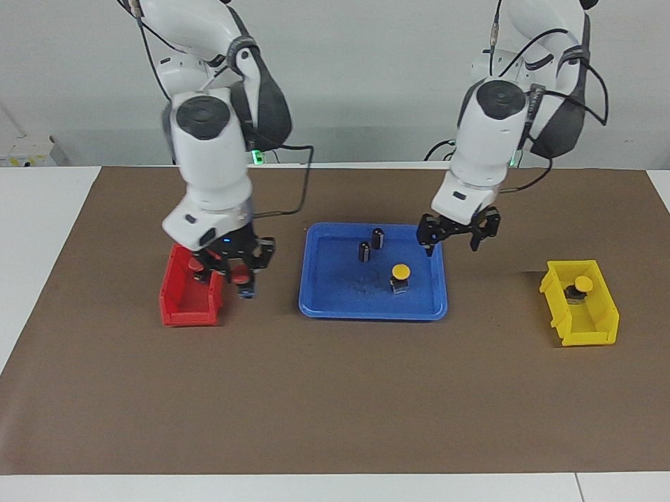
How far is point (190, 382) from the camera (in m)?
0.877
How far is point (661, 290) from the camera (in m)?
1.026
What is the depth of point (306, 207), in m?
1.157
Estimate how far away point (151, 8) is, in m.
0.657
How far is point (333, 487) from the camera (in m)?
0.769
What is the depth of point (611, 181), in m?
1.234
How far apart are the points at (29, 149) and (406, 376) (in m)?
1.928
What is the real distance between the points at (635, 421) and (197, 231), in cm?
88.7
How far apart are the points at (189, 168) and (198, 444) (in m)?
0.549
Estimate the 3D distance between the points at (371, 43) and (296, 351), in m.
1.204
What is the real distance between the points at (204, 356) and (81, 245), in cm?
46.6
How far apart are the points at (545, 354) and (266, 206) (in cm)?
76.8
